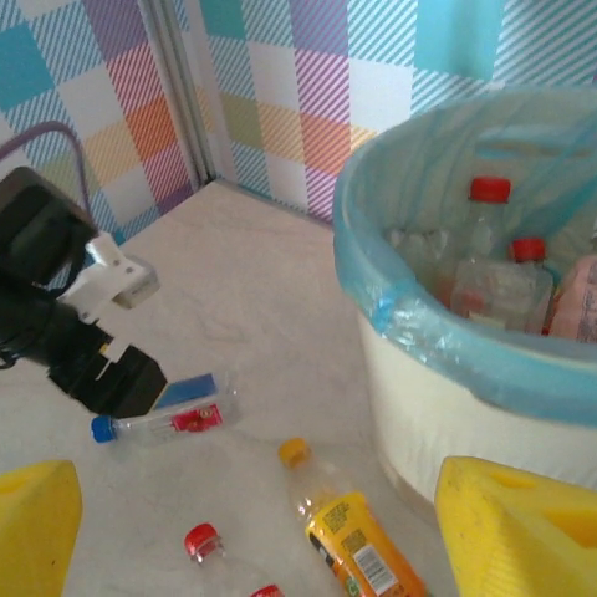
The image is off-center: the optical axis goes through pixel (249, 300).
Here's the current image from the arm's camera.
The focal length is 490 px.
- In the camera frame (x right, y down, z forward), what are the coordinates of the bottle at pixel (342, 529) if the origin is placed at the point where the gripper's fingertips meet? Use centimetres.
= (7.6, 15.4, 30.9)
